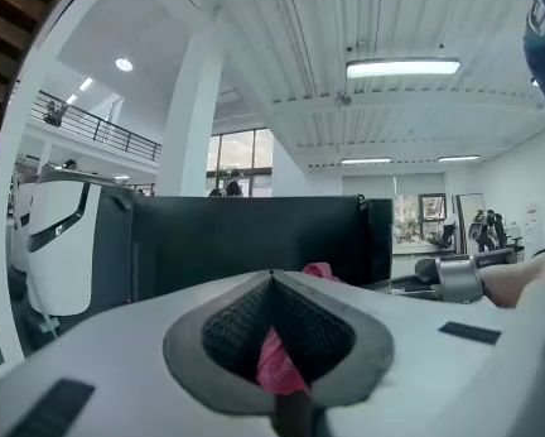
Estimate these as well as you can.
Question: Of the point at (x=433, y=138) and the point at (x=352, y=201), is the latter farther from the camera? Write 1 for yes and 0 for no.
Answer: 0

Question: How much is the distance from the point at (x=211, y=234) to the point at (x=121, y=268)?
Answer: approx. 1.28 m

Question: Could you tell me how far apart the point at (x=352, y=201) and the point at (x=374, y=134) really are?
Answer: approx. 4.17 m

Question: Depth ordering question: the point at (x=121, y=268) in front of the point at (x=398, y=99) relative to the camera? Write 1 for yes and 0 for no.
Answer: 1

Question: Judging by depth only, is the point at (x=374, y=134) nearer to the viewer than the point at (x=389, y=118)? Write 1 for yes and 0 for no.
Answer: 0

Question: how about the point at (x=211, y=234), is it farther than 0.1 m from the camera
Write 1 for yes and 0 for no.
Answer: 1

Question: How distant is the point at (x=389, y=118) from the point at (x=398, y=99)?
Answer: approx. 0.80 m

